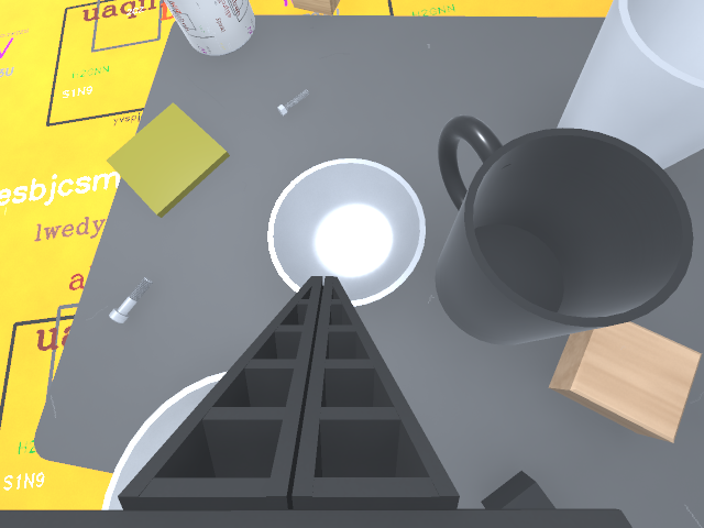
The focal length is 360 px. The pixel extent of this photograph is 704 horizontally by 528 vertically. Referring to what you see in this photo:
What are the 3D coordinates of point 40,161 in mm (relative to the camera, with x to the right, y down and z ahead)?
(-226, -75, 264)

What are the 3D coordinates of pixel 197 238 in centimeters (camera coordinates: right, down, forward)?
(-9.9, -1.7, 23.3)

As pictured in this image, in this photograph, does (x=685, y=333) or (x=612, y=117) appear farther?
(x=685, y=333)

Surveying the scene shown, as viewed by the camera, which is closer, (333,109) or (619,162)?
(619,162)

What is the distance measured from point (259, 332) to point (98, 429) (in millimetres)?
105

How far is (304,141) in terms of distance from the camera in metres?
0.245

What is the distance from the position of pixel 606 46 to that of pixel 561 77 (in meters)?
0.099

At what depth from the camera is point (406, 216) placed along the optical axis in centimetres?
20.7

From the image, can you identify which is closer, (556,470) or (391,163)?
(556,470)

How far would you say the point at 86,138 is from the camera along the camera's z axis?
0.872 ft

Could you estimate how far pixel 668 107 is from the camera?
5.49 inches

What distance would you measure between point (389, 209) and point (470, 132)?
74mm

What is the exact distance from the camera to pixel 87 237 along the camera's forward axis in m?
0.242

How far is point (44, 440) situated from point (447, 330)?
0.237 meters

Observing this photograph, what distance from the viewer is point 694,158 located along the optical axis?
8.40 inches

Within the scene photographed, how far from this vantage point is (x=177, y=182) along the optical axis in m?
0.240

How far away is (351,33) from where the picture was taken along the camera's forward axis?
26.6 cm
